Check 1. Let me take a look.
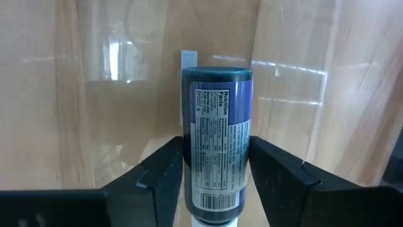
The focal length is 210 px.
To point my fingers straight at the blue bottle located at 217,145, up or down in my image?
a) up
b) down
a
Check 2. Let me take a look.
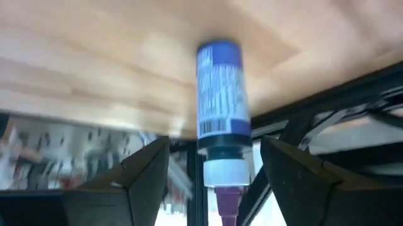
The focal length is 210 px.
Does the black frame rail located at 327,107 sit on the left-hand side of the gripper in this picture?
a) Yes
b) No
b
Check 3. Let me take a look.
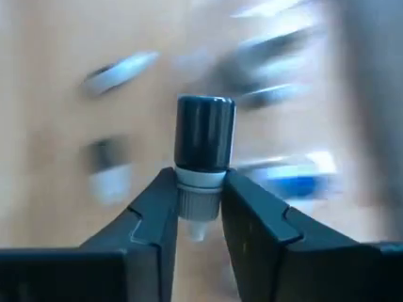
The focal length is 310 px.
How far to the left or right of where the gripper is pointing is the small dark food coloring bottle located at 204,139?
0.002 m left
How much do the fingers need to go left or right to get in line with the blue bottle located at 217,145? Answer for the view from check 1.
0.004 m left
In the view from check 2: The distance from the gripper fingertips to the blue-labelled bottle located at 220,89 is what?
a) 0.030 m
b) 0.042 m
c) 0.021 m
b
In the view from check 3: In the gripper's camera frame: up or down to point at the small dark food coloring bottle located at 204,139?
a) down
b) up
b
